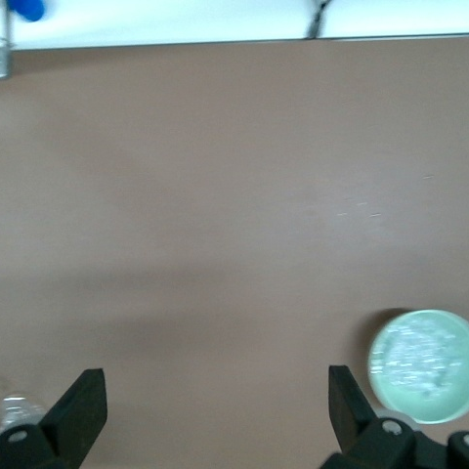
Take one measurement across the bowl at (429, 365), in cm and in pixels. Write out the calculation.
Actual span ≈ 13.5 cm
Edge pixels: (428, 310), (428, 423)
Apparent span = 423 - 310 = 113 px
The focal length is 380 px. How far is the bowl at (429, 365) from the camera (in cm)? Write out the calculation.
Distance = focal length × actual span / apparent span = 380 × 13.5 / 113 = 45.4 cm
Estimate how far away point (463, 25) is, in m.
0.504
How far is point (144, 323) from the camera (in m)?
0.503
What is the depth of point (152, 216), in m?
0.505
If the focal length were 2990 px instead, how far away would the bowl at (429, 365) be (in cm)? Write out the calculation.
Distance = focal length × actual span / apparent span = 2990 × 13.5 / 113 = 357.2 cm
